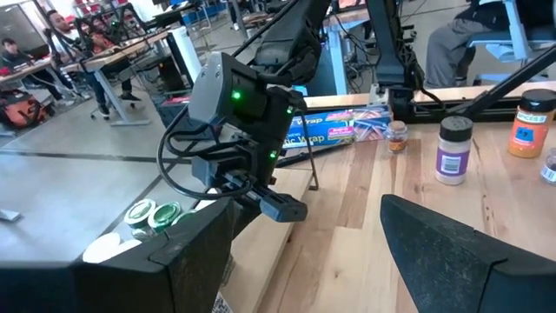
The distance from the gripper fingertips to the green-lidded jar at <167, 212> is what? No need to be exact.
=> about 30 centimeters
